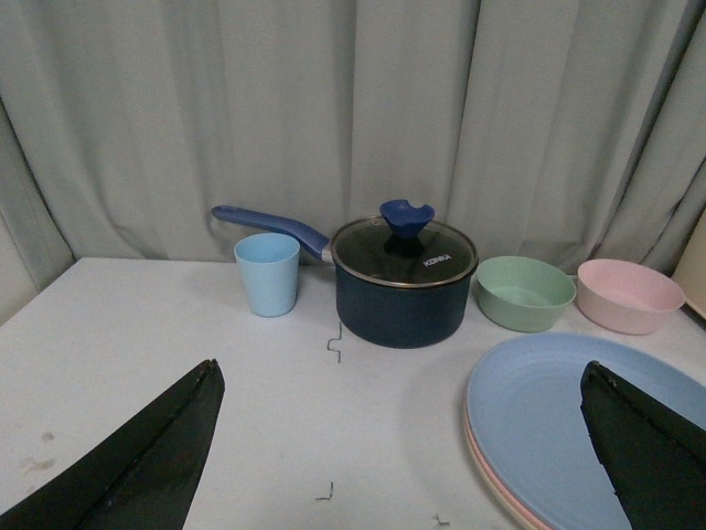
<question>Roughly how far is point (483, 438) from point (547, 55) in the actual scene (centimetres)? Tell me briefly.</question>
<answer>About 39.3 centimeters, straight-line.</answer>
<question>Looking at this photo, is point (483, 438) farther from the camera than point (547, 55)? Return a boolean.</question>
<answer>false</answer>
<question>what is distance of point (320, 123) to the camera
Use centimetres. Tell me briefly.</question>
<answer>Approximately 51.3 centimeters.</answer>
<question>Please report the distance between the lens and point (329, 208). Use centimetres. Tell me briefly.</question>
<answer>57.8 centimeters, roughly.</answer>
<question>What depth would a depth sensor at the camera report for point (592, 158) (centimetres)? Tell me briefly.</question>
<answer>That's 54.0 centimeters.</answer>
